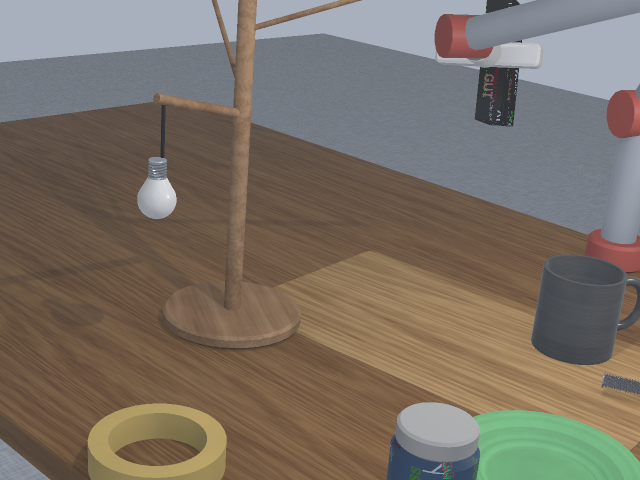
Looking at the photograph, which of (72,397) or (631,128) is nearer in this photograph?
(72,397)

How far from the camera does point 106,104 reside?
4.734 m

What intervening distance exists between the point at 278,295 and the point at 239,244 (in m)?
0.095

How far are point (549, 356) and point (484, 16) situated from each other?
19.44 inches

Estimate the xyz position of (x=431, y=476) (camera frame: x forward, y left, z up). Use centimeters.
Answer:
(66.3, -7.3, -15.5)

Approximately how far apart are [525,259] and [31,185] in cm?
67.9

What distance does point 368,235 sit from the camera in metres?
1.315

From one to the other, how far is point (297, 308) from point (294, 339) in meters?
0.044

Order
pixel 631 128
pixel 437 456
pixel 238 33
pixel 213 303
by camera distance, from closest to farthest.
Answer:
pixel 437 456, pixel 238 33, pixel 213 303, pixel 631 128

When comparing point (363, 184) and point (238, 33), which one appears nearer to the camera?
point (238, 33)

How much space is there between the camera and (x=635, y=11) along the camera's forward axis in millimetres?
1143

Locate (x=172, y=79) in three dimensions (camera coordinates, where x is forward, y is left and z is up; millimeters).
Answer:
(5354, 783, 852)

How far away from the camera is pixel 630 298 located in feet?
3.880

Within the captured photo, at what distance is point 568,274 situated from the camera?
3.473ft

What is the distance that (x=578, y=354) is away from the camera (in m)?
1.003

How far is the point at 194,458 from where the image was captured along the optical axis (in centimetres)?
76.0

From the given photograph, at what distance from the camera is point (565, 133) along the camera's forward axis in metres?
4.893
